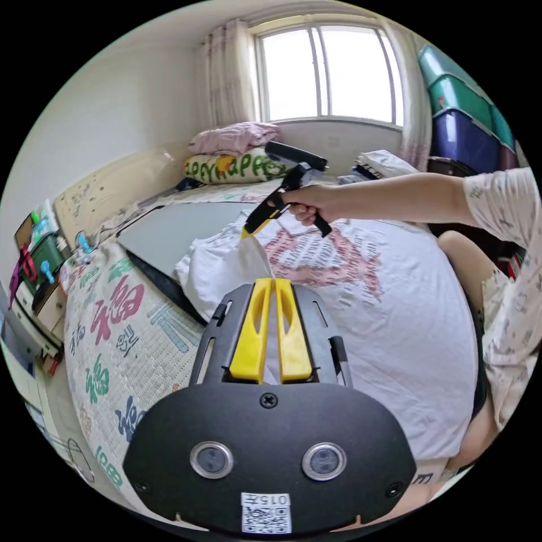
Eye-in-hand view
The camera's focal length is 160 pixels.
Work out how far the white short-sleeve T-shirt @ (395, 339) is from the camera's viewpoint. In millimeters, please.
248 mm

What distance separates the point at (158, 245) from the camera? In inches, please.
24.4 in

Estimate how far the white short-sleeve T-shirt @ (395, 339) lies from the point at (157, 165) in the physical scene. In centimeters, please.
278.6 cm

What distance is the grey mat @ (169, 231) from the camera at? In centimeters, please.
71.9 cm

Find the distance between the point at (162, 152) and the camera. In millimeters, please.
1474 mm

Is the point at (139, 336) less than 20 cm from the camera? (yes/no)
no

